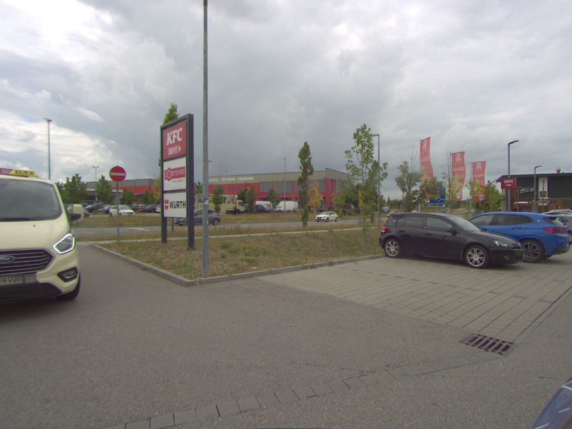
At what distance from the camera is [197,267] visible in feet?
28.1

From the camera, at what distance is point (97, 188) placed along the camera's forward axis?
55644 mm

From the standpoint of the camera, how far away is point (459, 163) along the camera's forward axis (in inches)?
1175

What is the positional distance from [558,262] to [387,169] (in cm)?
886

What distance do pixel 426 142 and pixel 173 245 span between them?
1837 centimetres

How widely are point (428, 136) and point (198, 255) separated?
1874cm

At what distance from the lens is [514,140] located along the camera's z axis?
22.2 m

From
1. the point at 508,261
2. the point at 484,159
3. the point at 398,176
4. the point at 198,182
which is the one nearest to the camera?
the point at 508,261

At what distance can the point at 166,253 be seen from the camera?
10.9 meters

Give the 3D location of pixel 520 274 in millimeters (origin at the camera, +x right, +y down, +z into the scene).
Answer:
(5620, 1389, 8473)

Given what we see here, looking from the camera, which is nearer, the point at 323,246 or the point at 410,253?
the point at 410,253

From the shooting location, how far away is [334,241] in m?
20.7

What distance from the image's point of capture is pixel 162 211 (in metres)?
13.6

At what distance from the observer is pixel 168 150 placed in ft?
43.2

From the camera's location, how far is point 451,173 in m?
27.0

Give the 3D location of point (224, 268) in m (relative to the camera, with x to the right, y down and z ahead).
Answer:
(-1.50, 1.26, 8.66)

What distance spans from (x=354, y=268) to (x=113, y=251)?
24.0 ft

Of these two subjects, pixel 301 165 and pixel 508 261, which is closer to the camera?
pixel 508 261

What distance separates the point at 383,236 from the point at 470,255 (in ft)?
9.26

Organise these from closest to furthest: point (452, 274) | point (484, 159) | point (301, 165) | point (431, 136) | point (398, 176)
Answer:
point (452, 274), point (398, 176), point (431, 136), point (301, 165), point (484, 159)

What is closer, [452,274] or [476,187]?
[452,274]

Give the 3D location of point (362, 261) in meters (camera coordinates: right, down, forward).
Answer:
(2.23, 1.31, 10.33)

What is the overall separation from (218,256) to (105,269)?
3112 millimetres
